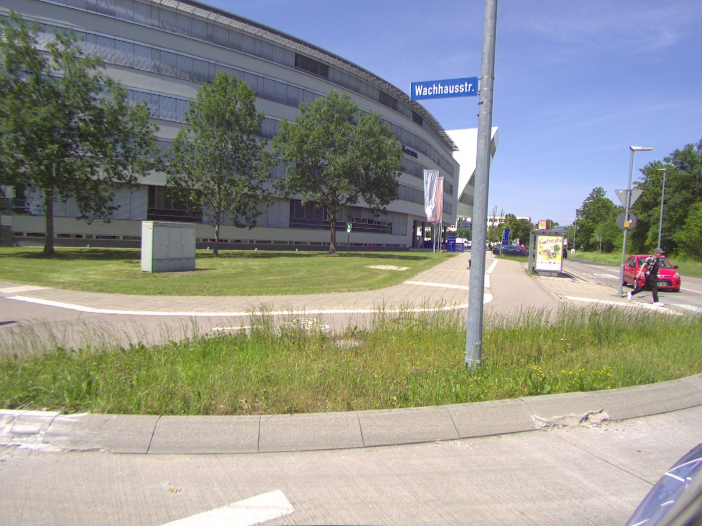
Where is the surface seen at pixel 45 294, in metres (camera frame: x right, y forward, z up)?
(-6.81, 9.39, -0.67)

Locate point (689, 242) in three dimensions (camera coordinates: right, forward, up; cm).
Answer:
(4730, 6344, 279)

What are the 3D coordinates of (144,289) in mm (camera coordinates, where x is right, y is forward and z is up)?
(-5075, 10466, -639)

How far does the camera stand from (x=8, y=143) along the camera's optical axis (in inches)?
696

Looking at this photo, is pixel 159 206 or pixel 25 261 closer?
pixel 25 261

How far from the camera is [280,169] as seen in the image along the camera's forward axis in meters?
38.6

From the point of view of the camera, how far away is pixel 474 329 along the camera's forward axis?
7.45 metres

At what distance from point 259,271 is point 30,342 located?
32.4ft

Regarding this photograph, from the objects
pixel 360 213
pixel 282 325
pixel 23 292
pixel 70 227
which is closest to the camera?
pixel 282 325

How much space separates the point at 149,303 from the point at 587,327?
8351mm

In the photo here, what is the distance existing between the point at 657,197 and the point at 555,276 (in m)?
73.5

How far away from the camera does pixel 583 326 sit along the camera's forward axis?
24.1ft

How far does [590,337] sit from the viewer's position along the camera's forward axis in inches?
290

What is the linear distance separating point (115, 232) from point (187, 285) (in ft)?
79.6

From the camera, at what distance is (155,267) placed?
14.1 meters

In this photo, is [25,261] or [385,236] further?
[385,236]

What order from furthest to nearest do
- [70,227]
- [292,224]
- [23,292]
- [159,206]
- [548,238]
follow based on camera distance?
1. [292,224]
2. [159,206]
3. [70,227]
4. [548,238]
5. [23,292]

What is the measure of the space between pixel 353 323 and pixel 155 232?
9241 mm

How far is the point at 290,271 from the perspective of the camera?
52.8 ft

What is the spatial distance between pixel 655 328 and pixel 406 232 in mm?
50148

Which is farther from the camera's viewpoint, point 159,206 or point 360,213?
point 360,213

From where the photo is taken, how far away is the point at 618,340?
7.00 m

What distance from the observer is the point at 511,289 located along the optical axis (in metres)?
14.4
